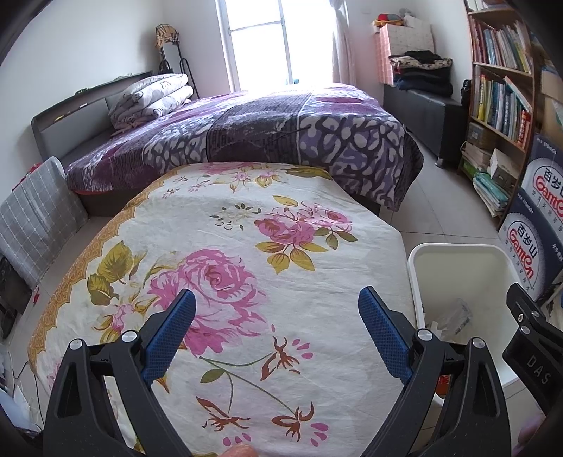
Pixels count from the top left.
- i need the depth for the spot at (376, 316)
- 8.9 centimetres.
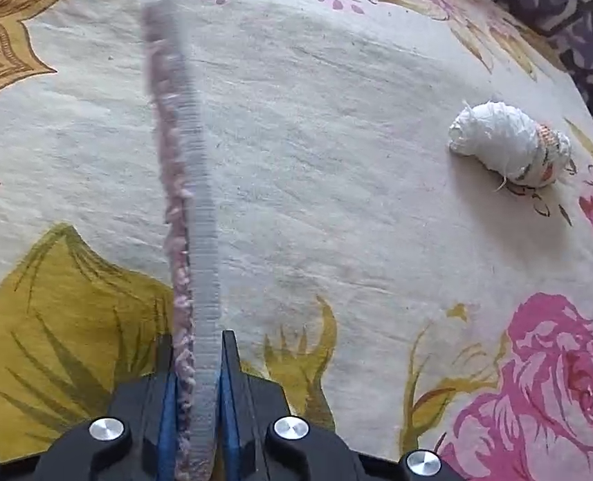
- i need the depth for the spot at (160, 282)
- 13.3 centimetres.
